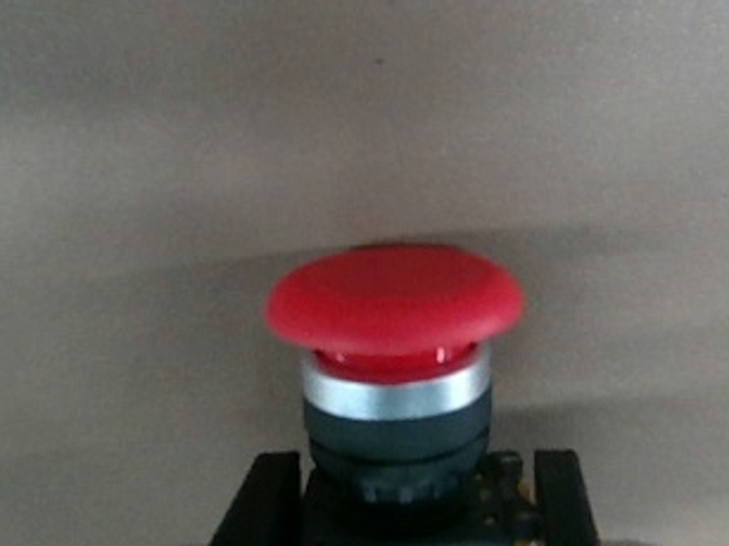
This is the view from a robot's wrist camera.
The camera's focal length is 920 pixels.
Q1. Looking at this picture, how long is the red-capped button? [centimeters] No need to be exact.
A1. 4

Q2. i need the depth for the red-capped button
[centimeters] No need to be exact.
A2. 13

